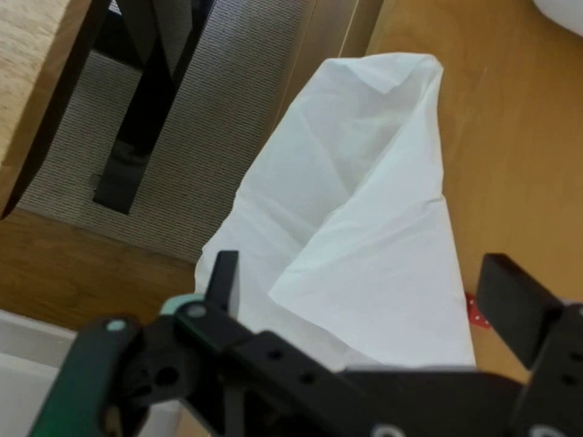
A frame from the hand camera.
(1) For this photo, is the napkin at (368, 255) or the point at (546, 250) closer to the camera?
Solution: The napkin at (368, 255).
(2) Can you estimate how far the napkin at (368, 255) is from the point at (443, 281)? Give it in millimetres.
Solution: 49 millimeters.
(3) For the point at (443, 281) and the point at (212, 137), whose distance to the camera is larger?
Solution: The point at (212, 137).
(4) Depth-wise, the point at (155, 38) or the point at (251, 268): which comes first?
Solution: The point at (251, 268).
